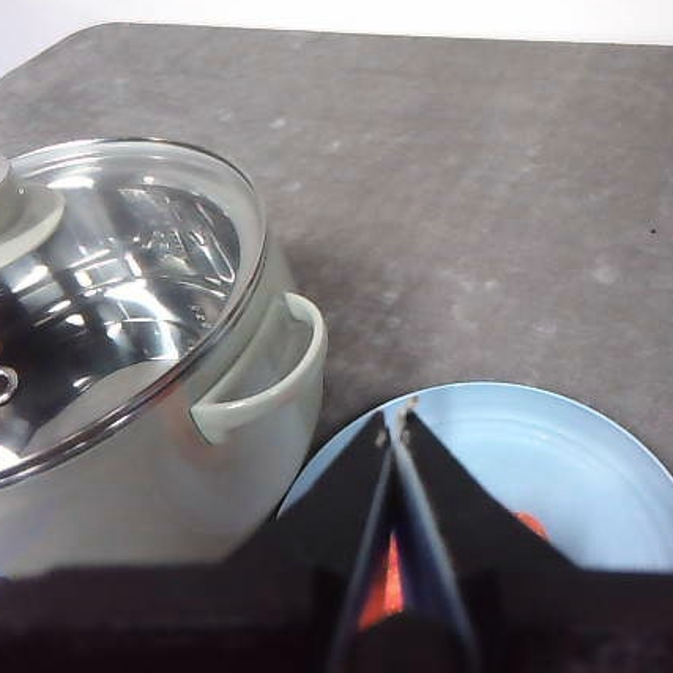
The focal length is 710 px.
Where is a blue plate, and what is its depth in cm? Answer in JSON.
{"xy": [541, 451], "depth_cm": 37.8}
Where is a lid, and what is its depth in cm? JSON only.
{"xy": [120, 267], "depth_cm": 43.3}
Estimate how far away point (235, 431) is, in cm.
30.0
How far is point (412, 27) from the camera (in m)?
0.808
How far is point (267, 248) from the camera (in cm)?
33.4
